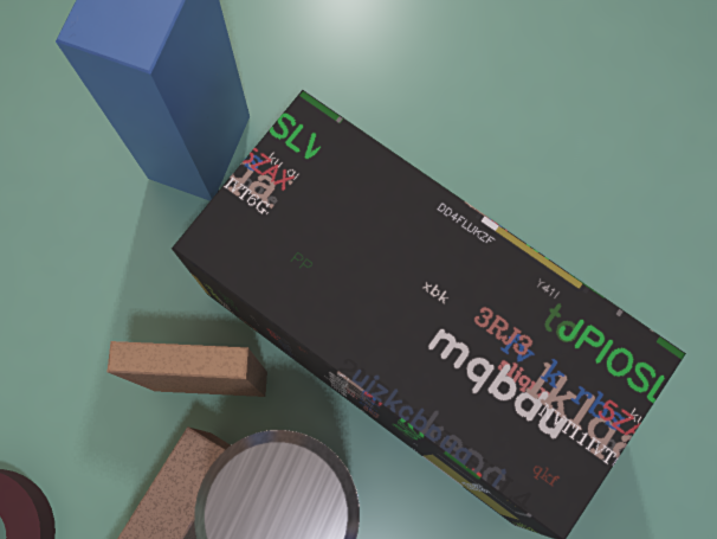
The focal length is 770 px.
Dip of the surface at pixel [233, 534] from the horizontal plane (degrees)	0 degrees
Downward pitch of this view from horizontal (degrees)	76 degrees
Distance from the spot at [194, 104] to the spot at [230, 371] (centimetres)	11.5 cm
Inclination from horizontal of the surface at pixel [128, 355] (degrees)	0 degrees
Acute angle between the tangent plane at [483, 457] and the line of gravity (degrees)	90 degrees
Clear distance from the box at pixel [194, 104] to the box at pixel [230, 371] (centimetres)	8.8 cm
